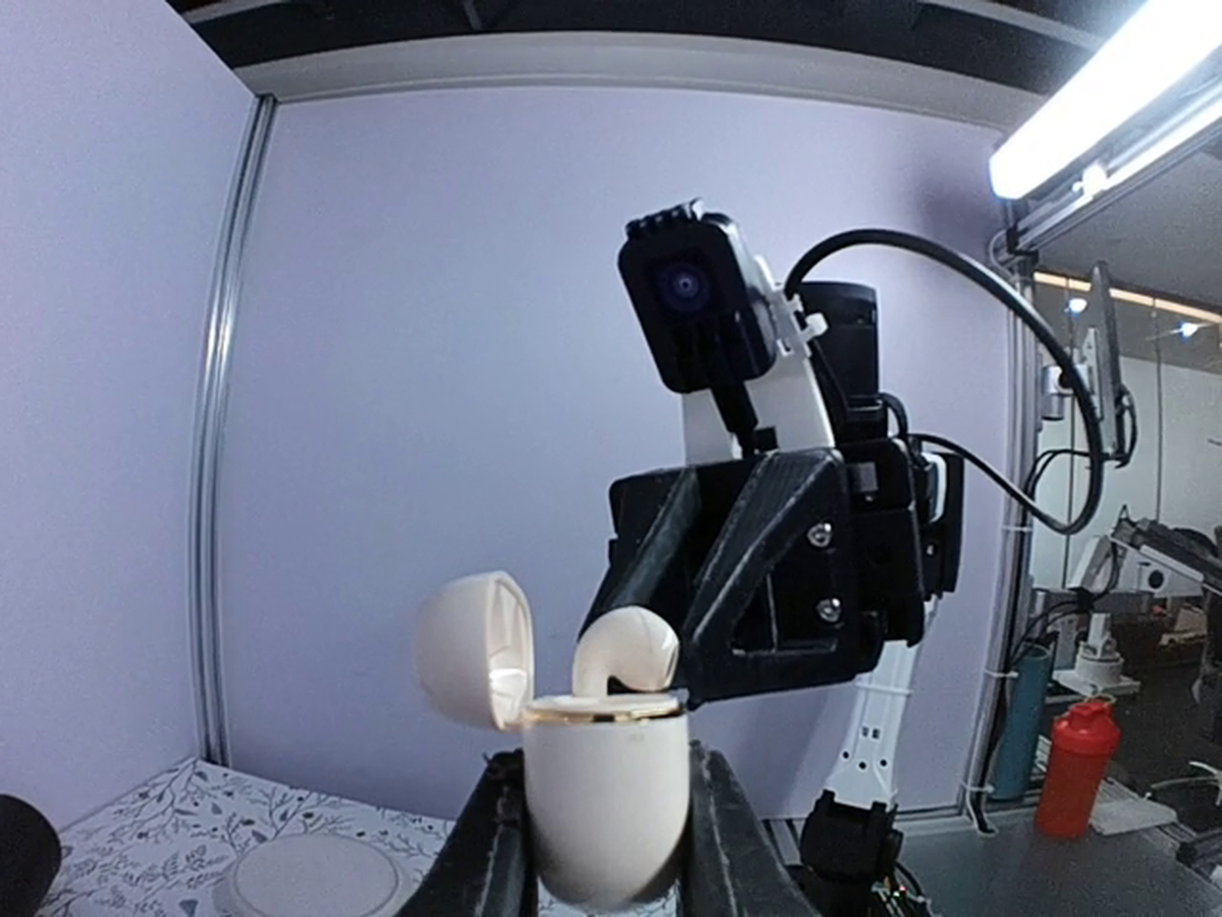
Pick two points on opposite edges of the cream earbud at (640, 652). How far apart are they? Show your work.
Physical span ≈ 1.8 cm
Edges: (577, 652), (678, 652)
Span in pixels = 678 - 577 = 101 px
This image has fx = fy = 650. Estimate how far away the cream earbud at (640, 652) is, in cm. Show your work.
Depth = focal length × physical span / span in pixels = 650 × 1.8 / 101 = 11.6 cm
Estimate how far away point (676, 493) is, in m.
0.181
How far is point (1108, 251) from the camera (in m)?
0.549
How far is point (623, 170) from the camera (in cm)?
74.3
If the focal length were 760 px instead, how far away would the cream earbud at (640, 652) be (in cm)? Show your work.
Depth = focal length × physical span / span in pixels = 760 × 1.8 / 101 = 13.5 cm
